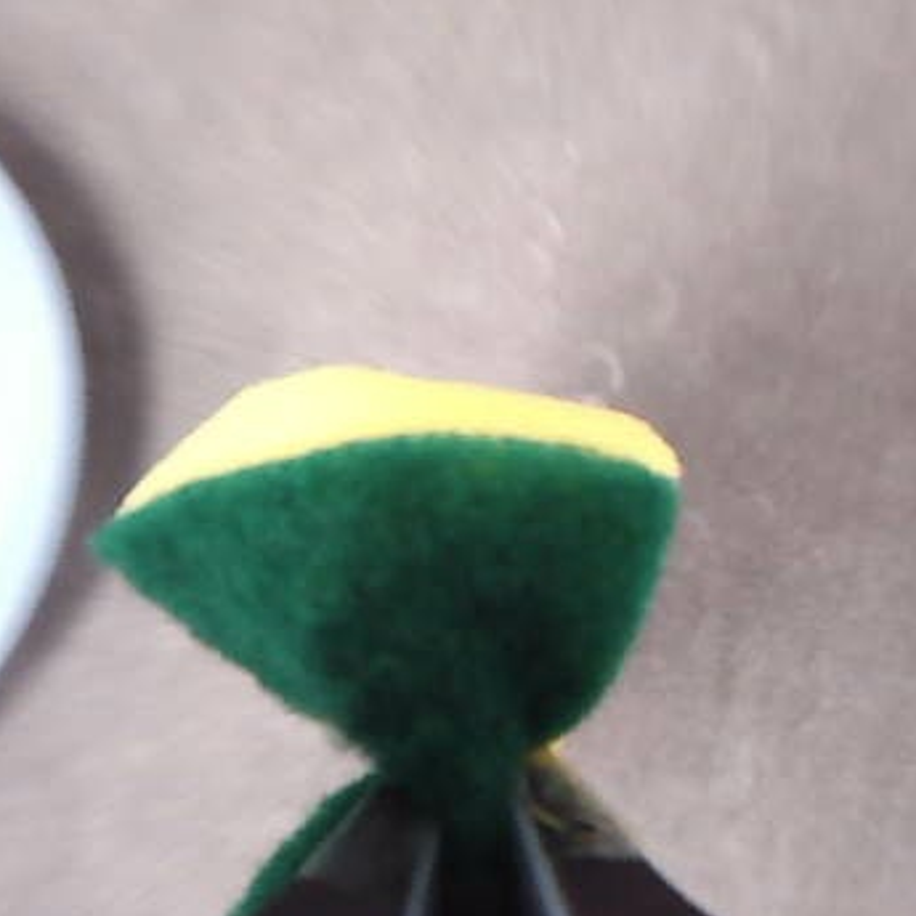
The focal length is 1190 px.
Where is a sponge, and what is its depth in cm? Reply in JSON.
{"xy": [420, 556], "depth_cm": 11.1}
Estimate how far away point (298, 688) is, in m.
0.117
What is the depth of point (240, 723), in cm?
27.3
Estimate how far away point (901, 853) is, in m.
0.271
